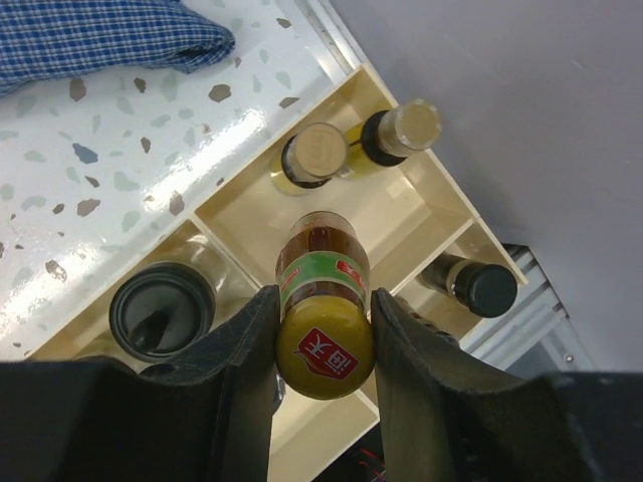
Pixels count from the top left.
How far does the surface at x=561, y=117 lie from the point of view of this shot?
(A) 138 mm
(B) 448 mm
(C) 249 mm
(C) 249 mm
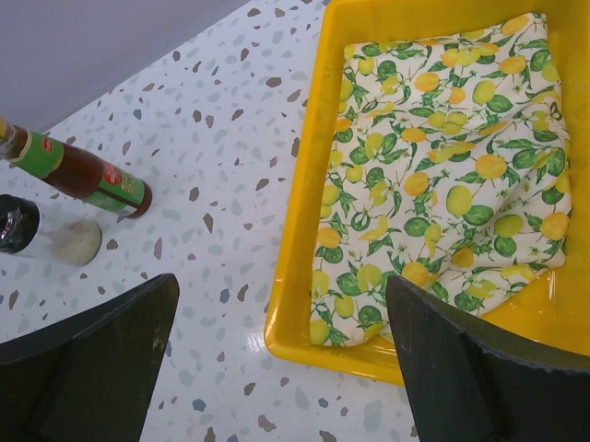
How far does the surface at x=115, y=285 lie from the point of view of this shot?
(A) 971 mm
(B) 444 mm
(B) 444 mm
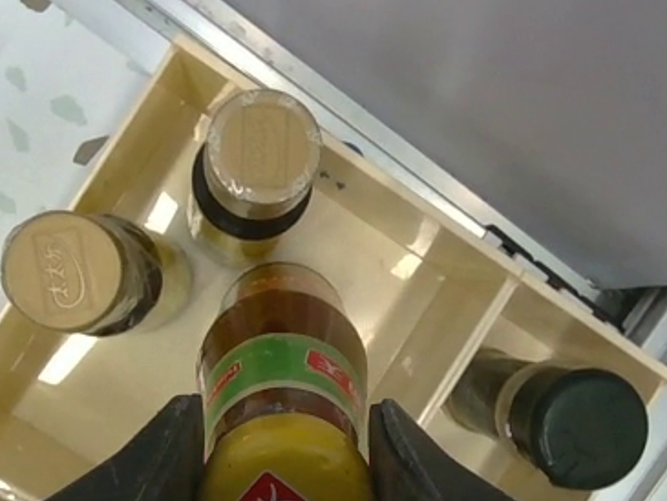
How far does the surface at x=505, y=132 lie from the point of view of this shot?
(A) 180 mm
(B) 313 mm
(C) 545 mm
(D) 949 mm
(B) 313 mm
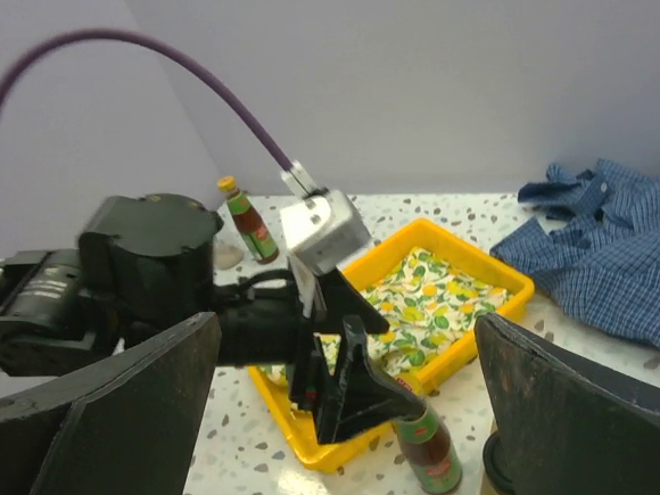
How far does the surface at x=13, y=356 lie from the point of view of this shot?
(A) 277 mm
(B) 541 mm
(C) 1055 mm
(A) 277 mm
